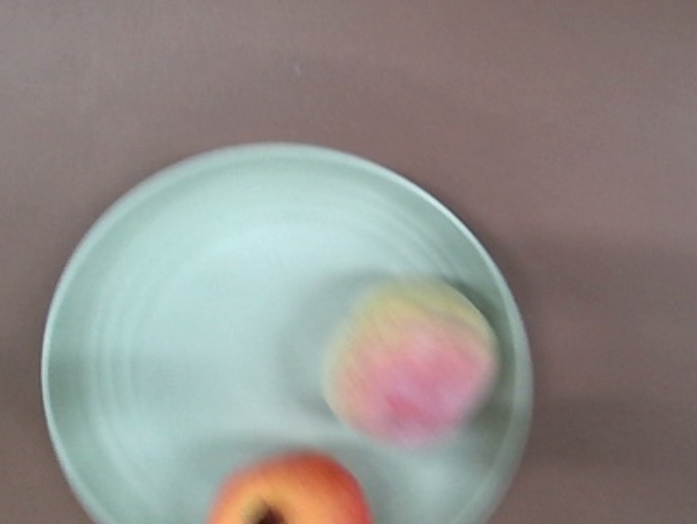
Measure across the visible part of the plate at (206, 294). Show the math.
True span ≈ 22.8 cm
Edge pixels: (42, 377), (529, 366)
Span in the image = √((529 − 42)² + (377 − 366)²) = 487 px
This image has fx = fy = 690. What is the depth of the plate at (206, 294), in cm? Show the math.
Depth = focal length × true span / span in the image = 690 × 22.8 / 487 = 32.3 cm
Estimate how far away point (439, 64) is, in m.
0.325
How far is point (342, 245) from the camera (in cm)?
33.2
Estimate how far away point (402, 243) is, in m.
0.330
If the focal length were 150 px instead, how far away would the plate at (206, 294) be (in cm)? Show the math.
Depth = focal length × true span / span in the image = 150 × 22.8 / 487 = 7.0 cm
